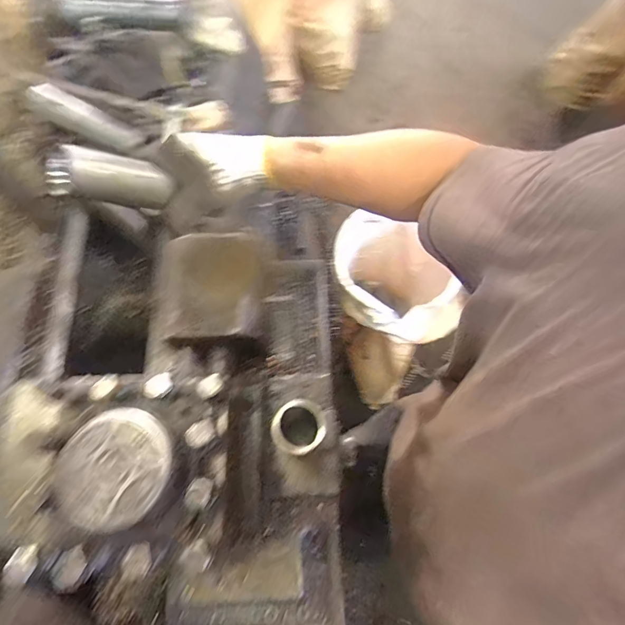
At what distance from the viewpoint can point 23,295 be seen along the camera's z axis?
595mm

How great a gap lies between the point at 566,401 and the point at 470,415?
0.078 metres

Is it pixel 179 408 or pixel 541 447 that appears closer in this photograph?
pixel 541 447

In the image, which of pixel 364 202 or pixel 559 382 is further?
pixel 364 202

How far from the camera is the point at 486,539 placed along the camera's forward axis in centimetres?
27.4

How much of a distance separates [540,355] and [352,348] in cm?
107.5

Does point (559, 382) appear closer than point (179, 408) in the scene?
Yes

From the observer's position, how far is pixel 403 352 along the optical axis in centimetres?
106.0

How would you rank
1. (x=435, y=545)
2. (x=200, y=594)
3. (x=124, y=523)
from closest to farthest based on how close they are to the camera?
(x=124, y=523) → (x=435, y=545) → (x=200, y=594)

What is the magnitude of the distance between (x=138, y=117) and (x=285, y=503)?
0.597 metres

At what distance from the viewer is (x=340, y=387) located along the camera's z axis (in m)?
1.446

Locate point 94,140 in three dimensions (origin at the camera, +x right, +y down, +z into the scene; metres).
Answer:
(-0.336, -0.265, 0.644)

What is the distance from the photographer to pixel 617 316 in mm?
208

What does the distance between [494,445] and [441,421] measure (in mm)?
71

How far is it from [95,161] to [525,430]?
396 millimetres

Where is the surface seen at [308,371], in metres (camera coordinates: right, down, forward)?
(-0.006, 0.080, 0.564)

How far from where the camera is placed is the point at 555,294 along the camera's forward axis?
0.800 feet

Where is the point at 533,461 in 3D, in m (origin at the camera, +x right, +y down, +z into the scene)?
(0.127, 0.086, 0.241)

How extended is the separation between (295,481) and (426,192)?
36.2 cm

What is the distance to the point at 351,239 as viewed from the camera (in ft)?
4.244

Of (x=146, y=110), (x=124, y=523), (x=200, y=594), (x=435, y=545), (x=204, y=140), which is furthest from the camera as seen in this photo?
(x=146, y=110)

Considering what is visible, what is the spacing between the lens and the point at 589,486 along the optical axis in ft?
0.690

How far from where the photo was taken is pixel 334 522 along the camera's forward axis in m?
0.502
